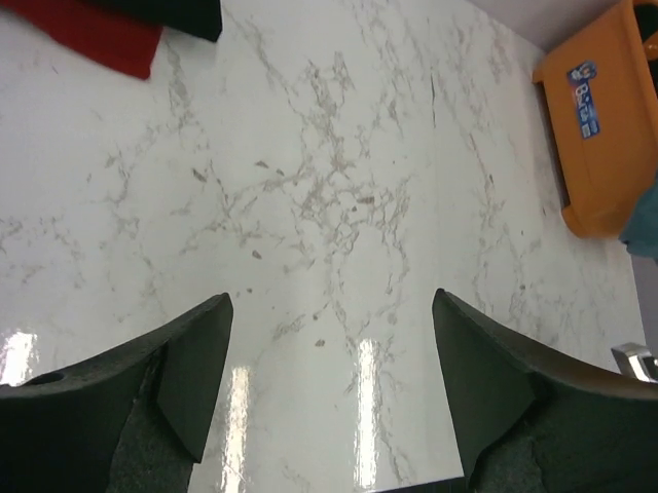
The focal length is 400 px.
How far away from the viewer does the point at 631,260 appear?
773 mm

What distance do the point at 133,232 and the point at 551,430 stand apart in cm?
32.8

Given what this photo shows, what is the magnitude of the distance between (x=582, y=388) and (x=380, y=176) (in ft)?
1.409

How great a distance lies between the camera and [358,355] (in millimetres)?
409

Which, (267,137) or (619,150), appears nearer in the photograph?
(267,137)

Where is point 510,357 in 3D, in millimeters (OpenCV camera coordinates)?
(36, 23, 83)

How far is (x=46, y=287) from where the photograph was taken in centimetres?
28.6

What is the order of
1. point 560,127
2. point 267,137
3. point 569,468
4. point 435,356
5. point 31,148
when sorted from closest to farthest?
1. point 569,468
2. point 31,148
3. point 267,137
4. point 435,356
5. point 560,127

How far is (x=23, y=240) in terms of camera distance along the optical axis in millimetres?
284

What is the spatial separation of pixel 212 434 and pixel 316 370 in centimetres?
10.6

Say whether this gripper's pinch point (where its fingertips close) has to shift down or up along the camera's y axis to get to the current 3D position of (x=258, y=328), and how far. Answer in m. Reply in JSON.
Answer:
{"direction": "down", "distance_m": 0.053}

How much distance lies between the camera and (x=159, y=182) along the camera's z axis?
0.343 meters

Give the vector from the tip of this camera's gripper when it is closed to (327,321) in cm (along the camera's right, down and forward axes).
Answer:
(-0.5, 5.4, 25.0)

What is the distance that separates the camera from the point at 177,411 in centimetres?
9.6

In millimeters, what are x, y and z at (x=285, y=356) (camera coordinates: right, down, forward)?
(-45, 100, 369)

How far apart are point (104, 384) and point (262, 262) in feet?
1.016

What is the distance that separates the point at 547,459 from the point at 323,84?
0.453 m

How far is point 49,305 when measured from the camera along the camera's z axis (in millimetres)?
285

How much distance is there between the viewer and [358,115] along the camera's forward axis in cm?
47.7

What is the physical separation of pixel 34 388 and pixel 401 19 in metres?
0.617

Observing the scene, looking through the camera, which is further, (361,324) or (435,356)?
(435,356)

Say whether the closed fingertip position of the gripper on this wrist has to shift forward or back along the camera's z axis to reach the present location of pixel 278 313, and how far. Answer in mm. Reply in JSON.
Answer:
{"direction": "forward", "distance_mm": 224}

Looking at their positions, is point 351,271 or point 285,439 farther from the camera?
point 351,271

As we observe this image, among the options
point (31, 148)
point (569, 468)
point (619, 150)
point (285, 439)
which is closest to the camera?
point (569, 468)

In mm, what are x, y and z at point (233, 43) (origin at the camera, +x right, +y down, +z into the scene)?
(-103, -210, 409)

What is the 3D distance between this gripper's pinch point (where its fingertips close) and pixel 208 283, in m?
0.225

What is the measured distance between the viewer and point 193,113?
371 millimetres
